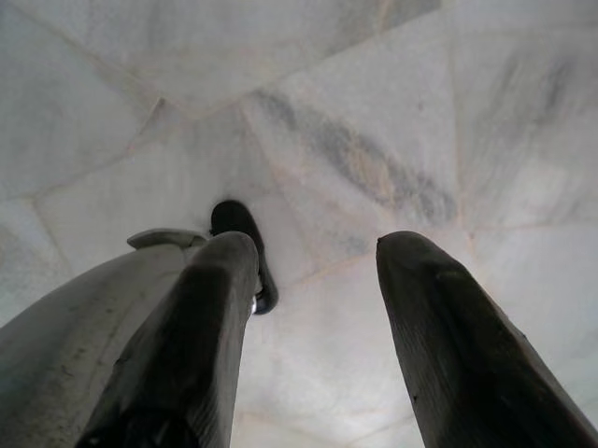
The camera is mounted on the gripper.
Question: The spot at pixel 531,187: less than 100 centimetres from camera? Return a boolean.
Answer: true

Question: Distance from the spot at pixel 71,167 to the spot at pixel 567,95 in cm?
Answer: About 83.5 centimetres apart.

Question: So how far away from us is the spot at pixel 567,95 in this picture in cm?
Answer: Depth: 62.0 centimetres.

